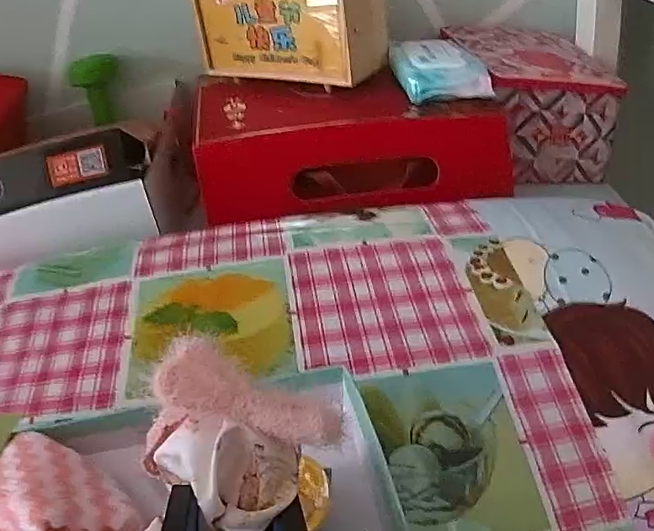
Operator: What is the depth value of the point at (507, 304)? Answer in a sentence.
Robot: Looking through the camera, the point at (507, 304) is about 34.8cm away.
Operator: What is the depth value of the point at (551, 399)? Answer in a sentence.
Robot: Looking through the camera, the point at (551, 399) is about 28.8cm away.
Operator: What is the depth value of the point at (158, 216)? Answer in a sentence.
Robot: Looking through the camera, the point at (158, 216) is about 47.3cm away.
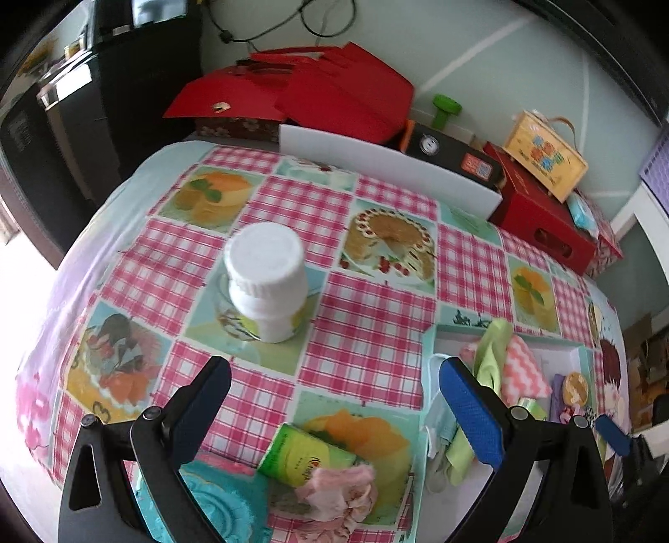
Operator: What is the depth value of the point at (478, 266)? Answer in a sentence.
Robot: Looking through the camera, the point at (478, 266) is about 30.4cm away.
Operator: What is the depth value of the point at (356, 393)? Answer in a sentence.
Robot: Looking through the camera, the point at (356, 393) is about 21.0cm away.
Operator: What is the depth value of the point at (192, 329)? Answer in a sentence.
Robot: Looking through the camera, the point at (192, 329) is about 21.4cm away.
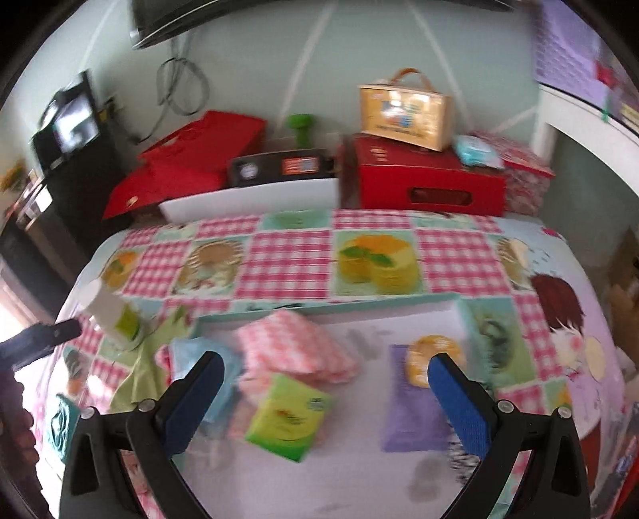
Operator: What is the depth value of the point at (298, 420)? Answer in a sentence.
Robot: Looking through the camera, the point at (298, 420) is about 16.0cm away.
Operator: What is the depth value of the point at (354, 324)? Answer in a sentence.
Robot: Looking through the camera, the point at (354, 324) is about 25.3cm away.
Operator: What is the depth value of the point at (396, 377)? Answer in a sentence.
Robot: Looking through the camera, the point at (396, 377) is about 20.1cm away.
